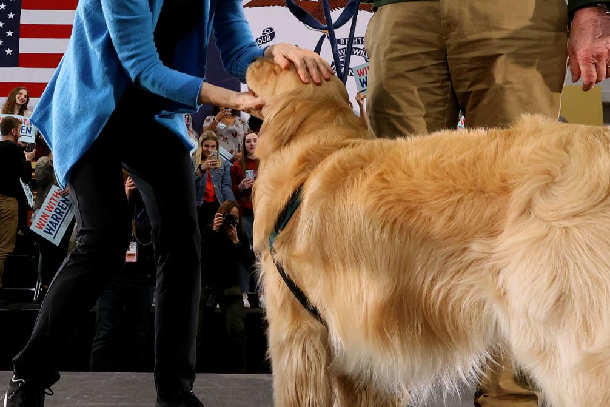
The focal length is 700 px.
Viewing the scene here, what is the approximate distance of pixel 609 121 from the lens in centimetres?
1052

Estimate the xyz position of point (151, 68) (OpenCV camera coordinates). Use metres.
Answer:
(-0.42, -0.37, 1.85)

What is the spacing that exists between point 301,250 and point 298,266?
5cm

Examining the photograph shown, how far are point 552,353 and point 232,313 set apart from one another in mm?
3708

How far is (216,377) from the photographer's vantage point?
322 centimetres

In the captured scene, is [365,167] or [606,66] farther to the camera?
[606,66]

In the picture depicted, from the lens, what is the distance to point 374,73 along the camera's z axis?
2222mm

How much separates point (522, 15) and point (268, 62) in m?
0.71

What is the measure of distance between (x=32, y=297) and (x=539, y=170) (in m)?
5.43

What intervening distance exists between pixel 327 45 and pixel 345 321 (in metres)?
7.70

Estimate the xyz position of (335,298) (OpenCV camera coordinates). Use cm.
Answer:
(6, 21, 164)

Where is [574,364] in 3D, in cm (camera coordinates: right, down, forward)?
(43, 26, 128)

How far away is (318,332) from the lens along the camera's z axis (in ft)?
5.92

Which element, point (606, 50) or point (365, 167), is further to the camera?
point (606, 50)

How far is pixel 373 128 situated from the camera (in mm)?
2216

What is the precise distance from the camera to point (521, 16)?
6.69 feet

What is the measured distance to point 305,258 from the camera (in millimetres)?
1705

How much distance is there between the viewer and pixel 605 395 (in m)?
1.24

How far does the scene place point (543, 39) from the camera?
6.75 feet

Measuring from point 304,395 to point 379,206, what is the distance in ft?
1.83
